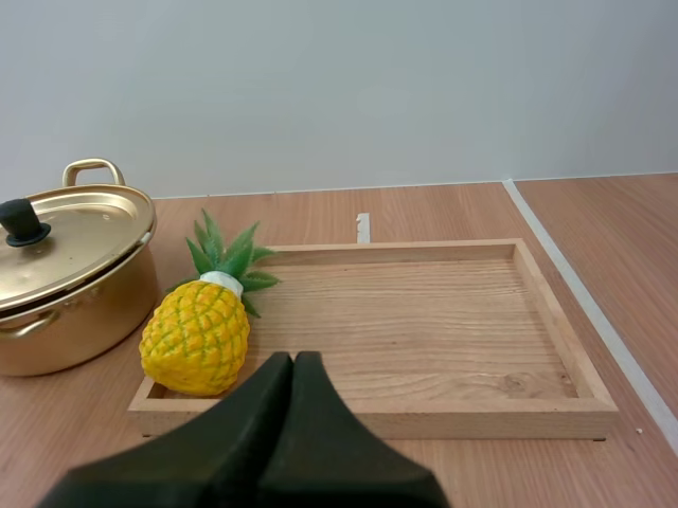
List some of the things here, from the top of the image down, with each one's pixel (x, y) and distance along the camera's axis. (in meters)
1. gold metal pot: [77, 276], 0.247 m
2. wooden tray: [445, 340], 0.272 m
3. yellow toy pineapple: [195, 342], 0.217 m

